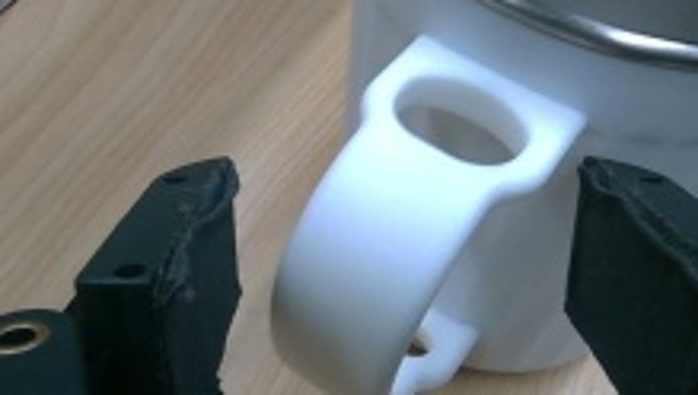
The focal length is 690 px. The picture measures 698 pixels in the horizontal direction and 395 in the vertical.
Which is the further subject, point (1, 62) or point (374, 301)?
point (1, 62)

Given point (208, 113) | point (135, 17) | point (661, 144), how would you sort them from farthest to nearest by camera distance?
1. point (135, 17)
2. point (208, 113)
3. point (661, 144)

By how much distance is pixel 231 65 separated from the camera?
9.01 inches

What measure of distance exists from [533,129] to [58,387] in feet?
0.232

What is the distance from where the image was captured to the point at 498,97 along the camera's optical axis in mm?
104

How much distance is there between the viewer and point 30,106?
20.9cm

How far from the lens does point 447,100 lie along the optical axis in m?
0.109

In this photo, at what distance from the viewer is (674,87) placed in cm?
9.7

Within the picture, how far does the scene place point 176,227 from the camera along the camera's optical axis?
0.087 m

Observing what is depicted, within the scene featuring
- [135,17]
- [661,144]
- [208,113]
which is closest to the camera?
[661,144]

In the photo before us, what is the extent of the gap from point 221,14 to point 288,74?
0.038 meters

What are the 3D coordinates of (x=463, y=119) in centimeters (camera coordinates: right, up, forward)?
(1.9, 1.2, 11.2)

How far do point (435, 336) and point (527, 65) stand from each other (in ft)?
0.203

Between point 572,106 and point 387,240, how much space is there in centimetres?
3.5

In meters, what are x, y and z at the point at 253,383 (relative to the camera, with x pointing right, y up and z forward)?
(-0.022, -0.044, 0.160)

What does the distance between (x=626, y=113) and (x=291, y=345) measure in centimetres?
5.9

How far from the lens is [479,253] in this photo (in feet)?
0.421

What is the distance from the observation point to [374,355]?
0.095m

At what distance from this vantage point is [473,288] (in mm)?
136

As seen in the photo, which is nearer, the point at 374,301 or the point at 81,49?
the point at 374,301

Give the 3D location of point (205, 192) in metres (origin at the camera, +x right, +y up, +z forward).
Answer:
(-0.020, 0.001, 0.097)

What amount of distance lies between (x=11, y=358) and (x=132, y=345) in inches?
0.49
